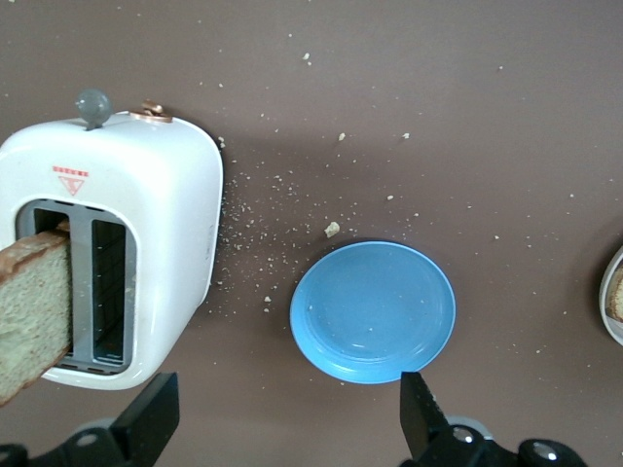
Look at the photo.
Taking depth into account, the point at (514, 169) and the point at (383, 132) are 15.2 centimetres apart.
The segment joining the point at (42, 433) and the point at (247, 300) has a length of 40.3 centimetres.
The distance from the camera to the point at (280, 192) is 42.6 centimetres.
